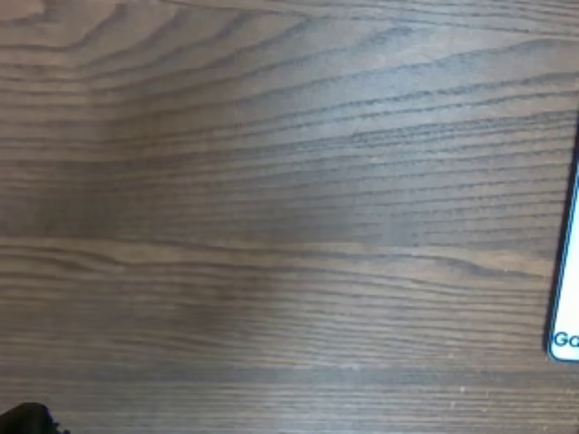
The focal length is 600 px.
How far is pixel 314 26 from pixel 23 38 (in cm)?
14.7

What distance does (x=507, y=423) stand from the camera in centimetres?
35.0

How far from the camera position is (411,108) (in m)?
0.324

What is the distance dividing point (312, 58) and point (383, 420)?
20.9cm

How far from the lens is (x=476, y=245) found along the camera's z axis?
0.335 m

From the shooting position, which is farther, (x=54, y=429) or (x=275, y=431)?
(x=275, y=431)

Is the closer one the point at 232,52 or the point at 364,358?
the point at 232,52

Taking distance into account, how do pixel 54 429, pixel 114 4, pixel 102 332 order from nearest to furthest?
pixel 54 429, pixel 114 4, pixel 102 332

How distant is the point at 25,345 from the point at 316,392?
161 mm

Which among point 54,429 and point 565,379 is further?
point 565,379

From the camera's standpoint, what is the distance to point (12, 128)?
32.5cm

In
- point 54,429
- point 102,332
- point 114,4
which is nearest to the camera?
point 54,429

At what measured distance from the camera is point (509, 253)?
335 mm

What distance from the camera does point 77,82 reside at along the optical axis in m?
0.322

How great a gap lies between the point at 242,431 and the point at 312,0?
24.1 cm

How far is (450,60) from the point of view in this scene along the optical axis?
0.321m

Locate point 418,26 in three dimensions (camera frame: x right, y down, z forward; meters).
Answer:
(0.070, -0.102, 0.318)

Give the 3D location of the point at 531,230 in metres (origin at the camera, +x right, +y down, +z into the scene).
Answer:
(0.140, 0.008, 0.334)

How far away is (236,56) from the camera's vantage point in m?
0.320

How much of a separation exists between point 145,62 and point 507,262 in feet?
0.740

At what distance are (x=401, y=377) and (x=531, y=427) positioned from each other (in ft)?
0.291

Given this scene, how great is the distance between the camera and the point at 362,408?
0.347 m

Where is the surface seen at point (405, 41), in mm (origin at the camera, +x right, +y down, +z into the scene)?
(63, -94, 319)
